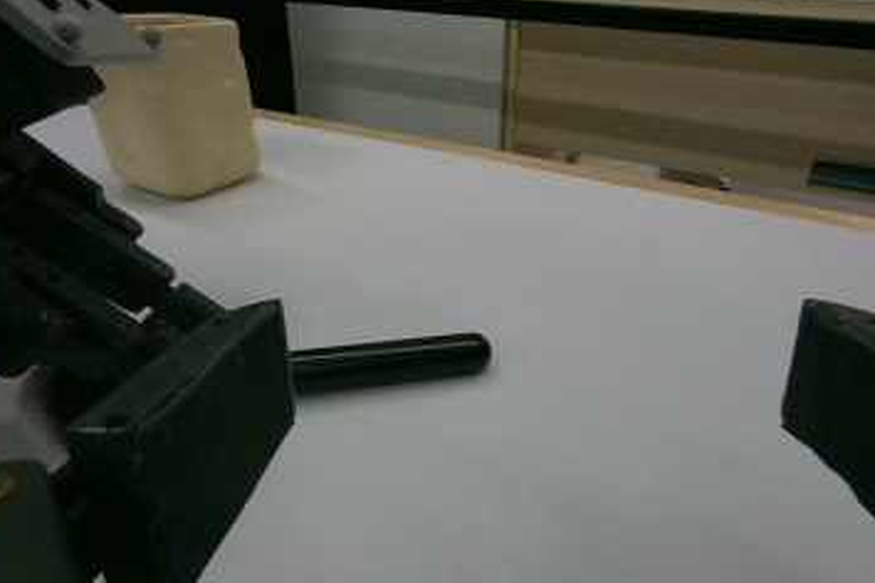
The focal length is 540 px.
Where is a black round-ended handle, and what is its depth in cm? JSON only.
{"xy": [416, 359], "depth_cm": 21.6}
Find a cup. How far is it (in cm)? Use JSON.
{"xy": [174, 107], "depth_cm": 33.6}
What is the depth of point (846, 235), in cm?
36.3
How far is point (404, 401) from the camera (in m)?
0.211
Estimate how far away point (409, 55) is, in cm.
157.4
